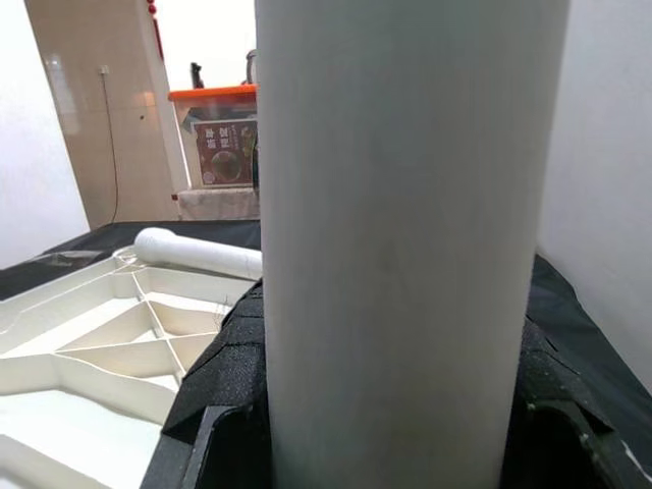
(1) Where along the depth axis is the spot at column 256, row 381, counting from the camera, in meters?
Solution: Around 0.061m.
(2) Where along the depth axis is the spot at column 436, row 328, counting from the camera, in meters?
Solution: Around 0.055m.
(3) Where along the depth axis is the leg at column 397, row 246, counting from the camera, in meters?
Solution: Around 0.053m.
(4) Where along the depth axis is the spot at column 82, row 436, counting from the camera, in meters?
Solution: Around 0.246m.
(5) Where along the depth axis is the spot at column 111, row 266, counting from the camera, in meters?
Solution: Around 0.489m.
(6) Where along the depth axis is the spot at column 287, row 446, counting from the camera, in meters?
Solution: Around 0.059m.
